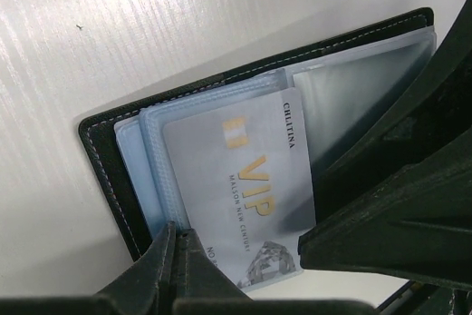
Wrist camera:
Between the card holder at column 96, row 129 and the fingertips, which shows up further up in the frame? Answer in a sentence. The card holder at column 96, row 129 is further up in the frame.
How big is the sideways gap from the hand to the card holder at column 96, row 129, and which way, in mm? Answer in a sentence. In the left-right direction, the card holder is displaced from the claw by 31 millimeters to the left.
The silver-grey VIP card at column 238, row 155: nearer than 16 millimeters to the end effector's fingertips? no
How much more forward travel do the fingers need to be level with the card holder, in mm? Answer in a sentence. Only counting the approach direction, the card holder is forward of the fingertip plane by 20 millimeters.
